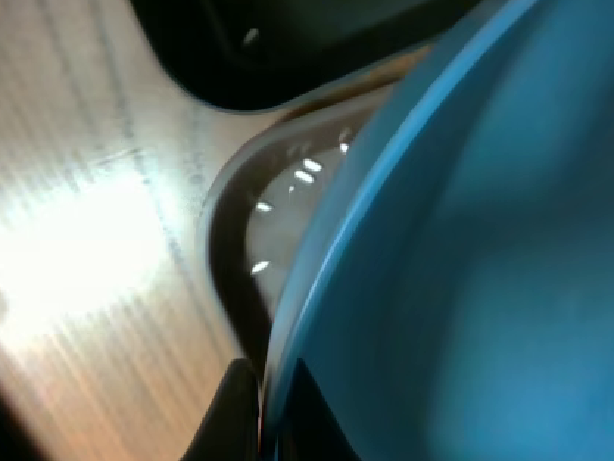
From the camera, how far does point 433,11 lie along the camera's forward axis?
0.143m

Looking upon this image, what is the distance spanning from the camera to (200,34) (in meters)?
0.148

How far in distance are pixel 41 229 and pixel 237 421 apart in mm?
144

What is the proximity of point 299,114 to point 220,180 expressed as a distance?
35 mm

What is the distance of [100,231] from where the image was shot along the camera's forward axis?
17.7cm

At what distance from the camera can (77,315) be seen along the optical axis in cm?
19.1

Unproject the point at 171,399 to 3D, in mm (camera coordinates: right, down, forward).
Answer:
(-58, 72, 201)

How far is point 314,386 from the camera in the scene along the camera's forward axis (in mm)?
82

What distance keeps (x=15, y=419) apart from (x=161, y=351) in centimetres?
8.6

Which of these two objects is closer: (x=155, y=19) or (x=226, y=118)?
(x=155, y=19)

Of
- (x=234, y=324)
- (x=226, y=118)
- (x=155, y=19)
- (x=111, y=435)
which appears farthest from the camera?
(x=111, y=435)

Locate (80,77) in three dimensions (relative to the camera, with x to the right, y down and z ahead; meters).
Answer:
(-0.079, -0.053, 0.159)

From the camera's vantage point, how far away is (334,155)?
0.521 ft

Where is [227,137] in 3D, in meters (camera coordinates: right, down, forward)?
(-0.028, -0.032, 0.162)

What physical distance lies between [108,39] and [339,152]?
0.087 metres

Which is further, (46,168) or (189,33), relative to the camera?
(46,168)

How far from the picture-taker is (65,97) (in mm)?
162

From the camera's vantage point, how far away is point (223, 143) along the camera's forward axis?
16.3 cm

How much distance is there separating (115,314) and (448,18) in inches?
6.32

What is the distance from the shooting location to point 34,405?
0.685ft

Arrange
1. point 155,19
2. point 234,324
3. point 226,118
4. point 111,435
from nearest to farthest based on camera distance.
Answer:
point 155,19 → point 226,118 → point 234,324 → point 111,435

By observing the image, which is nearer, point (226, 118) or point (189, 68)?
point (189, 68)

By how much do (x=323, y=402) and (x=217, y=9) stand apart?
123 mm
